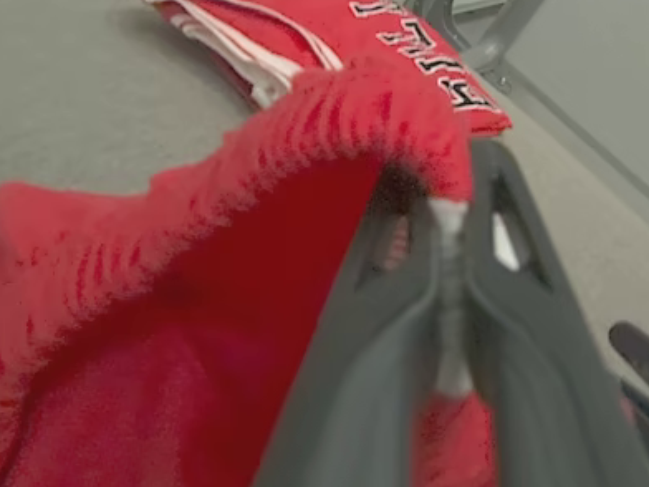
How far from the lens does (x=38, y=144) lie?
41.6 centimetres

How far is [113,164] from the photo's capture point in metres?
0.42

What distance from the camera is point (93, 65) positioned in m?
0.48

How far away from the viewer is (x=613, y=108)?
1121mm

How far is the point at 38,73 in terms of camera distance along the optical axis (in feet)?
1.51

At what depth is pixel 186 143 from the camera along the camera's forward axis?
45.9cm
